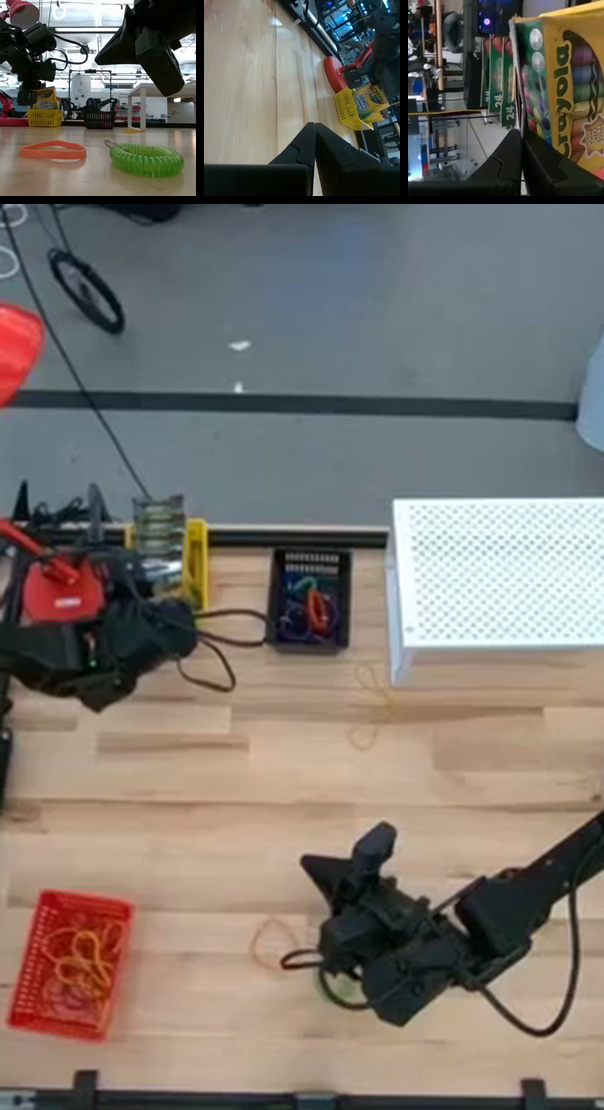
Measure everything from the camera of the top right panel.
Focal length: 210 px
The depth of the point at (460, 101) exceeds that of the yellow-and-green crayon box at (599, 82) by 2.82 m.
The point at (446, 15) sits 3.10 m from the camera.
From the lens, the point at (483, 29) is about 2.25 m away.
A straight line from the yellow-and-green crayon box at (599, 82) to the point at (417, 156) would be 4.49 m long.
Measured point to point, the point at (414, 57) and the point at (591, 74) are 3.17 m apart.
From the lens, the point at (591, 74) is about 0.11 m away.
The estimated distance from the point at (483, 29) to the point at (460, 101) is 1.10 m.
